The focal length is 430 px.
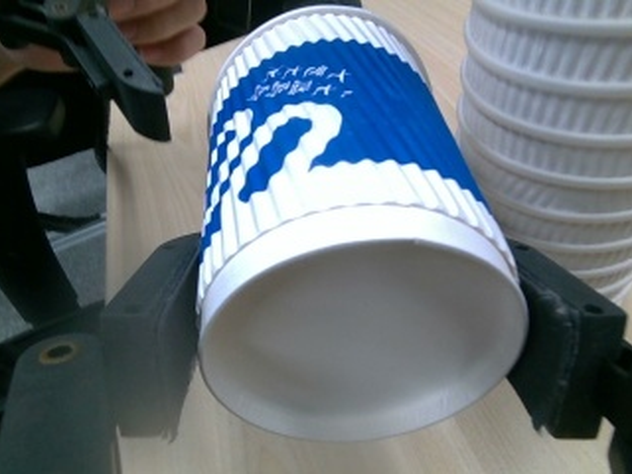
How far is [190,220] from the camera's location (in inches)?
11.31

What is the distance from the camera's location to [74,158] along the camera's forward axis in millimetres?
1530

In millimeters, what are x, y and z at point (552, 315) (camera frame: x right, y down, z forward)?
(38, 13, 70)

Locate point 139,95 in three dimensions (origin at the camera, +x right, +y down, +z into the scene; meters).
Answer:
(-0.051, -0.041, 0.121)

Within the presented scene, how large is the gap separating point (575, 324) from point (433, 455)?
126mm

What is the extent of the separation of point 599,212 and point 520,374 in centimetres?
8.1

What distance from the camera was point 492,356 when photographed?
0.253 ft

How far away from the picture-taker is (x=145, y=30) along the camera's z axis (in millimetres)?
201

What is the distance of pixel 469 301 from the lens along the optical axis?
6.7cm

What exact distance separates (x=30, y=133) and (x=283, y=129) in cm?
34.8

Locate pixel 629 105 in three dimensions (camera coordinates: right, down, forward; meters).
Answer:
(0.079, -0.033, 0.110)

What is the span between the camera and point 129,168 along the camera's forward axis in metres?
0.343

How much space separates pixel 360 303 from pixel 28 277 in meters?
0.474

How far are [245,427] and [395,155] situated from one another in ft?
0.533

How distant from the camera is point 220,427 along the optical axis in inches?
7.48

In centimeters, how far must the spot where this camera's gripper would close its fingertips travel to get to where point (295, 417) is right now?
4.2

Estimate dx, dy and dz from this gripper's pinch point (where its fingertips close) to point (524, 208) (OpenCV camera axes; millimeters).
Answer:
(64, -16, 32)

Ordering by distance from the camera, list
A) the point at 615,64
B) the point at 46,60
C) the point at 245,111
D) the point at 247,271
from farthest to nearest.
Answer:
the point at 46,60, the point at 615,64, the point at 245,111, the point at 247,271

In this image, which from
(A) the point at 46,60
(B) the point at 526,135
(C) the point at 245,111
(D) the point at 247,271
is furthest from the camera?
(A) the point at 46,60

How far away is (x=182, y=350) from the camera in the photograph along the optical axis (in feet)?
0.220

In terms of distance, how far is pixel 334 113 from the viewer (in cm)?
7.2

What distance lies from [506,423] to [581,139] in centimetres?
11.4

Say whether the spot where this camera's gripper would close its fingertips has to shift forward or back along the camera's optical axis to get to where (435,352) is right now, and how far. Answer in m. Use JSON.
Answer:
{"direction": "back", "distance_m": 0.037}

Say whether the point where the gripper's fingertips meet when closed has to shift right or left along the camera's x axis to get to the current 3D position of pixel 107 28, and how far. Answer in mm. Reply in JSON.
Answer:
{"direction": "left", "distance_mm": 69}

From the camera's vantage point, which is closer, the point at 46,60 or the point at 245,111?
the point at 245,111

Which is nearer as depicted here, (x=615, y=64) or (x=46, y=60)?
(x=615, y=64)
